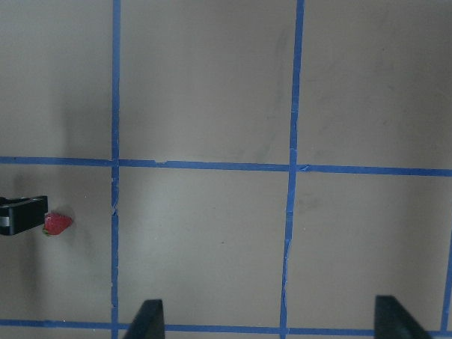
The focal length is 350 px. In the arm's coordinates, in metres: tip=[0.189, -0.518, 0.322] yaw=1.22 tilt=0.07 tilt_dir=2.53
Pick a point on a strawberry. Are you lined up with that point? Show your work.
Strawberry: at (57, 222)
Spot straight below the gripper: (247, 214)
Error right in the picture ≈ -0.254 m
Error up in the picture ≈ -0.004 m
Picture right, in the arm's axes = (cos(yaw), sin(yaw)) = (cos(1.22), sin(1.22)) = (0.344, 0.939)
Picture up, in the arm's axes = (-sin(yaw), cos(yaw)) = (-0.939, 0.344)
Move = error right × picture right + error up × picture up = -0.254 × (0.344, 0.939) + (-0.004) × (-0.939, 0.344) = (-0.084, -0.240) m
Target = tip + move = (0.189, -0.518) + (-0.084, -0.240) = (0.105, -0.758) m
Distance to move = √((-0.084)² + (-0.240)²) = 0.254 m
Lined up (within 0.02 m)? 0.254 ≥ 0.02, so no
